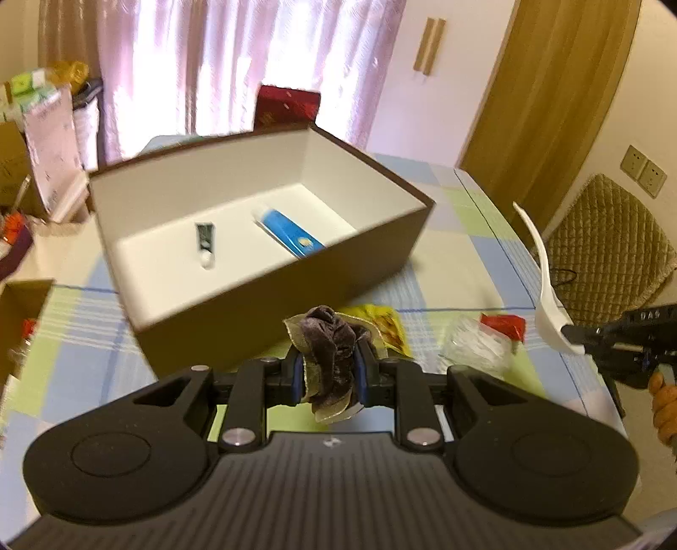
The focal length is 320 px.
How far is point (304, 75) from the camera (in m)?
1.276
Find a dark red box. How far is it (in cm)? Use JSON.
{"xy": [287, 105], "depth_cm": 44.4}
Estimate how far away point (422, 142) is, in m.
0.964
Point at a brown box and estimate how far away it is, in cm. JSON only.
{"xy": [271, 296], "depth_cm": 24.2}
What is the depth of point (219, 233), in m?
0.407
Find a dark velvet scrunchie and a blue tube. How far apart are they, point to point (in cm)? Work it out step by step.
Dark velvet scrunchie: pixel (330, 343), depth ~ 12.7 cm
Blue tube: pixel (292, 230), depth ~ 41.4 cm
Offset across the image ~ 9.5 cm
Depth offset = 41.4 - 12.7 = 28.7 cm
Straight-line distance = sqrt(offset across the image**2 + depth offset**2) = sqrt(9.5**2 + 28.7**2) = 30.2 cm
